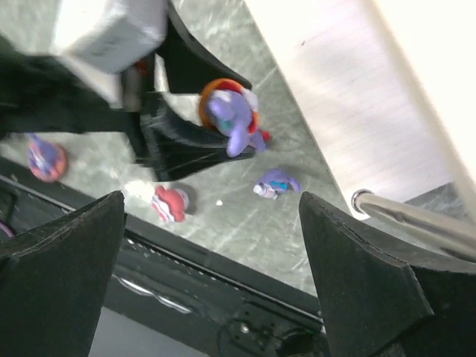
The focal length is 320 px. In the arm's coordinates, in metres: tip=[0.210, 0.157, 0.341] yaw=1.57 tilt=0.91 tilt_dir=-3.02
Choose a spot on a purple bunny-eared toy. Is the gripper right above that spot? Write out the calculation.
Purple bunny-eared toy: at (230, 112)
Spot straight below the gripper: (256, 179)
Gap right in the image ~ -0.001 m
Gap up in the image ~ 0.054 m
Image right, in the arm's axes = (cos(yaw), sin(yaw)) = (cos(1.57), sin(1.57)) = (0.001, 1.000)
Image up, in the arm's axes = (-sin(yaw), cos(yaw)) = (-1.000, 0.001)
Move = gap right * image right + gap up * image up = -0.001 * (0.001, 1.000) + 0.054 * (-1.000, 0.001) = (-0.054, -0.001) m
New position = tip + move = (0.210, 0.157) + (-0.054, -0.001) = (0.156, 0.156) m
Length of the move = sqrt((-0.054)**2 + (-0.001)**2) = 0.054 m
Lined up (within 0.02 m)? 0.054 >= 0.02, so no
